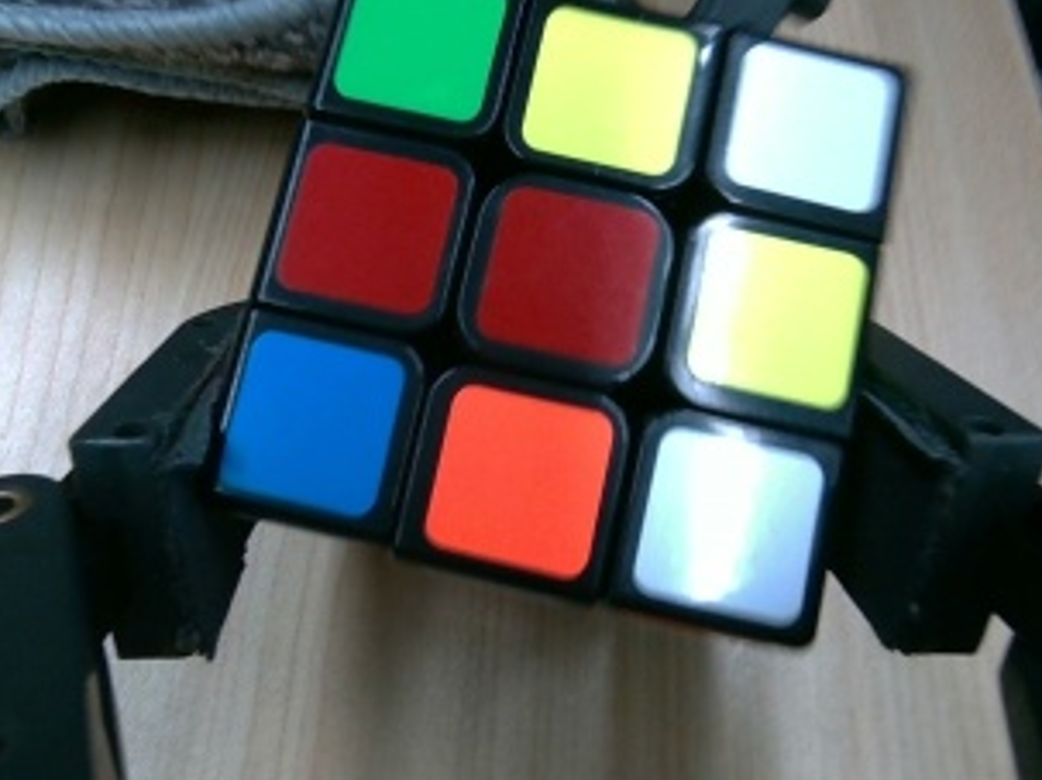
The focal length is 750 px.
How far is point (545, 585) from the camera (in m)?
0.061
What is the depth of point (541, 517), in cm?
6.1
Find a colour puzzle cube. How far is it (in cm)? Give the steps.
Position in the image: (545, 376)
Endpoints: (273, 232), (858, 359)
Size in pixels = √((858 − 273)² + (359 − 232)²) = 599 px
Actual size ≈ 5.2 cm
Depth = focal length × actual size ÷ size in pixels = 750 × 5.2 ÷ 599 = 6.5 cm
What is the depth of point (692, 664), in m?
0.113
